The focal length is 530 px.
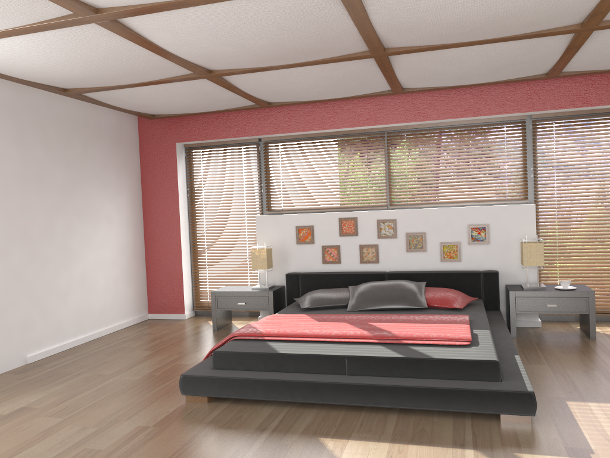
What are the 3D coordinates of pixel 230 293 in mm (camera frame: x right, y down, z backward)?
(-780, 674, -5557)

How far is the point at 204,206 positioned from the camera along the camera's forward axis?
6409 millimetres

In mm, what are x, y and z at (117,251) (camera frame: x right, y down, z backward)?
(-2100, 250, -5923)

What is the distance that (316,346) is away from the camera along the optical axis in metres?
3.59

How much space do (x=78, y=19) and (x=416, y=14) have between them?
1.92m

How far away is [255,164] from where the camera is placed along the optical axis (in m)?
6.25

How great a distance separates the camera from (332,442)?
281 cm

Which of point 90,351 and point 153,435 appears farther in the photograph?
point 90,351

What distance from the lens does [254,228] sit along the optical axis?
6229 mm

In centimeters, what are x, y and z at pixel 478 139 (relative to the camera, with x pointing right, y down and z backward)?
(180, -93, -549)

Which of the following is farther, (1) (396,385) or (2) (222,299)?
(2) (222,299)

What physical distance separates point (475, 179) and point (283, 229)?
211 centimetres

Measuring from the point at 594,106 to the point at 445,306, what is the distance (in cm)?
243

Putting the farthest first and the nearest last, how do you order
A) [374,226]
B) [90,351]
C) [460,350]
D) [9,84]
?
[374,226] → [90,351] → [9,84] → [460,350]

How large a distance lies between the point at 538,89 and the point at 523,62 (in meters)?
1.08

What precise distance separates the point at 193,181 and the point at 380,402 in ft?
13.4

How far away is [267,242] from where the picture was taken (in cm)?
589

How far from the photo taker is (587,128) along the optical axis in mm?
5203

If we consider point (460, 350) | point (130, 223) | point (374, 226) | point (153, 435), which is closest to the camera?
point (153, 435)

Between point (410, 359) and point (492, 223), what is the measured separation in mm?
2486

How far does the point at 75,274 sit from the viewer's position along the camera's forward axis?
207 inches

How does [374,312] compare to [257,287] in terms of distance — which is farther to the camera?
[257,287]

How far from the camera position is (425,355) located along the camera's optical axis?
3.26 m
